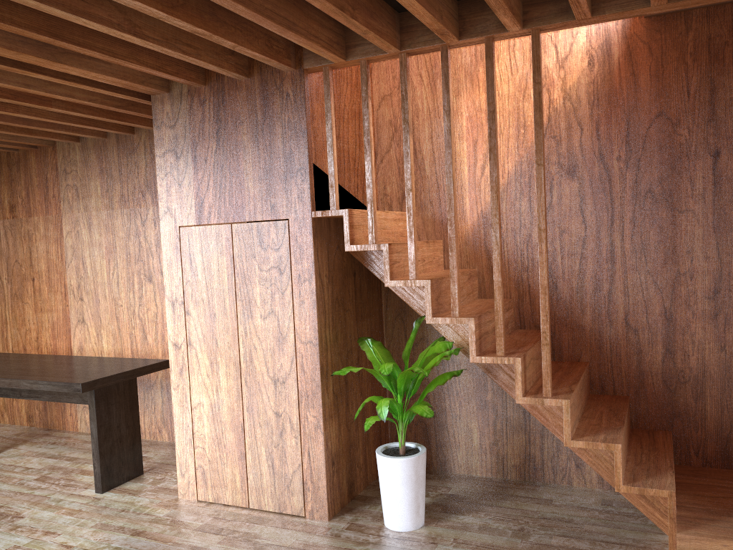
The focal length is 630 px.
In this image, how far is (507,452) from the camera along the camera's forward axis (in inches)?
146

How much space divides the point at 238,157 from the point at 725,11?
8.30 ft

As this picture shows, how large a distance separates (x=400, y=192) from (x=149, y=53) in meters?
1.58

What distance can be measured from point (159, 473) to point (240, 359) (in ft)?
4.15

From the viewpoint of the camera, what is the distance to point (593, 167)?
11.2 ft

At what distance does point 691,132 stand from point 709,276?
28.8 inches

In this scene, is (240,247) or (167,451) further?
(167,451)

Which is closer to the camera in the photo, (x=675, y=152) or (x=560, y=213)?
(x=675, y=152)

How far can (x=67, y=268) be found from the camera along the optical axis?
16.6ft

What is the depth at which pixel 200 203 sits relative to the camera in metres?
3.45

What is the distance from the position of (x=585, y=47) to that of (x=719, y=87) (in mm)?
689

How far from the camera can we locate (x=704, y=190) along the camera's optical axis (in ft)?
10.5

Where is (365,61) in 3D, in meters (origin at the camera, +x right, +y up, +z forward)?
(-0.05, 1.04, 3.03)

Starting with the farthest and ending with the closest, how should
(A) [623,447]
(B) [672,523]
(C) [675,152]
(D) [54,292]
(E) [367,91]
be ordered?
(D) [54,292]
(C) [675,152]
(E) [367,91]
(A) [623,447]
(B) [672,523]

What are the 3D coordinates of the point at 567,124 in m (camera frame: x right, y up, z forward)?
(1.03, 0.84, 3.44)

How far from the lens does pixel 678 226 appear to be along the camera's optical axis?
10.7 ft

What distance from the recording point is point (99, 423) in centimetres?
378

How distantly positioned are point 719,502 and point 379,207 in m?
2.36

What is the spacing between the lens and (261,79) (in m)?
3.23

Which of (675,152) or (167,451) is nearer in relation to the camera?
(675,152)

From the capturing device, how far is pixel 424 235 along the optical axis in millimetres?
3817

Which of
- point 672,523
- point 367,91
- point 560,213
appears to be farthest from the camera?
point 560,213

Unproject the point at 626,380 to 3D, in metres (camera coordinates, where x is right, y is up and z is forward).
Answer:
(1.34, -0.55, 3.41)
